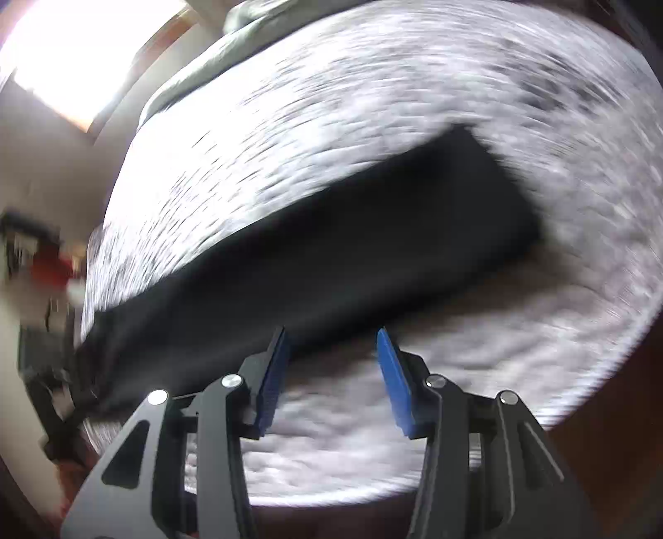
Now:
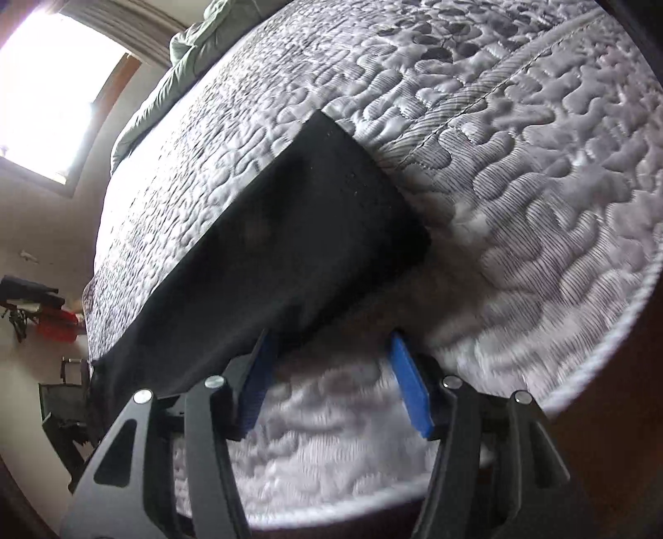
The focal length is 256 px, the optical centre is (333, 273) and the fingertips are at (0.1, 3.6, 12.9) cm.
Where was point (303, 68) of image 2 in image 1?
[411, 72]
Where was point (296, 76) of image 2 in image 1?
[404, 77]
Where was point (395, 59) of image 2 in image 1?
[505, 96]
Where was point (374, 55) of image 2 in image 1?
[485, 86]
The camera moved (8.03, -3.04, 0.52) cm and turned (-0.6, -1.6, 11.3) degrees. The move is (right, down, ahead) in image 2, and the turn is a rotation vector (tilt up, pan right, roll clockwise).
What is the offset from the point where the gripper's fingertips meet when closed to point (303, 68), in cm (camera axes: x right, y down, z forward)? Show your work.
Same point in image 1: (411, 72)
Lens distortion: too large to triangulate
Depth ≈ 18.6 cm
Right of the camera ≈ -2.9 cm
Down from the camera ≈ -19.8 cm
From the fingertips = (right, down, depth) - fingertips = (-2.9, -19.8, 18.6) - (0.1, 3.6, 12.9) = (-3.0, -23.4, 5.7) cm
If I closed now, would that point be between the fingertips? no
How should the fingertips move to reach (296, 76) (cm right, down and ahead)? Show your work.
Same point in image 1: (404, 77)
Lens distortion: too large to triangulate
Depth ≈ 18.8 cm
Right of the camera ≈ -3.6 cm
Down from the camera ≈ -18.8 cm
From the fingertips = (right, down, depth) - fingertips = (-3.6, -18.8, 18.8) - (0.1, 3.6, 12.9) = (-3.7, -22.4, 5.9) cm
If I closed now, would that point be between the fingertips? no
